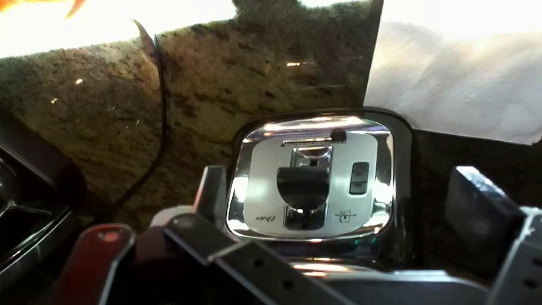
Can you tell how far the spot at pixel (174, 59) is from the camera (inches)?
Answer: 16 inches.
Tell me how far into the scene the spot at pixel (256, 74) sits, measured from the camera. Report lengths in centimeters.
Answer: 40 centimeters.
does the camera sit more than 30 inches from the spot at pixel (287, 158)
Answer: No.
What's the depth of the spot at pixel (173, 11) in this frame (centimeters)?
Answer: 38 centimeters.
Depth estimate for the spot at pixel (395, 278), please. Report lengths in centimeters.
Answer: 10 centimeters.
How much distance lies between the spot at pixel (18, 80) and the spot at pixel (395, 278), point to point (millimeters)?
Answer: 480 millimeters.
